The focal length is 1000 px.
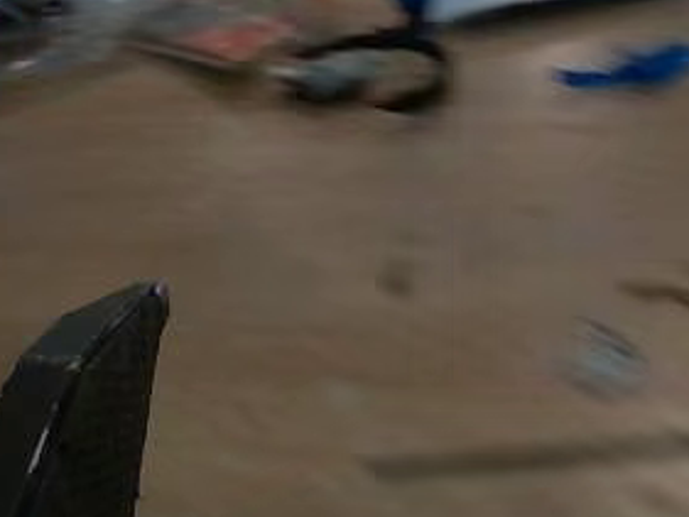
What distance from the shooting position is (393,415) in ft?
0.957

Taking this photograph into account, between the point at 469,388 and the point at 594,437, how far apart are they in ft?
0.132

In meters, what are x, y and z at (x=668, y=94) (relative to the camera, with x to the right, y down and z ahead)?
(0.136, -0.068, 0.410)

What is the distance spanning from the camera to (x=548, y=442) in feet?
0.890

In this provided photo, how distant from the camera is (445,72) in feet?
1.533

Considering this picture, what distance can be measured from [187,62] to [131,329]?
1.530 feet

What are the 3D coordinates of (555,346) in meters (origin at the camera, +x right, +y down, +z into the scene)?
(0.063, 0.027, 0.300)

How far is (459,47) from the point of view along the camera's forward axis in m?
0.491

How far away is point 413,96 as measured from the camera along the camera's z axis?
45.4 cm

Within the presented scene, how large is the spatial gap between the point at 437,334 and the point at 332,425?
47mm

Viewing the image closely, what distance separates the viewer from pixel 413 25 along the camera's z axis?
0.522m

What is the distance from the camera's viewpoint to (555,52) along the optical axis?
46.5 cm

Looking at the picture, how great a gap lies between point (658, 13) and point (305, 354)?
27.3 centimetres

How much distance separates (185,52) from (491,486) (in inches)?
13.67

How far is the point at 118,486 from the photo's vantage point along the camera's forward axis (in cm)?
9.6

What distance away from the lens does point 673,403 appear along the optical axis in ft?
0.896

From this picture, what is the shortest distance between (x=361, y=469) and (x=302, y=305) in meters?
0.081

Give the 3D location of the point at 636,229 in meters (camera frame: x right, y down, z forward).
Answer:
(0.100, -0.010, 0.340)
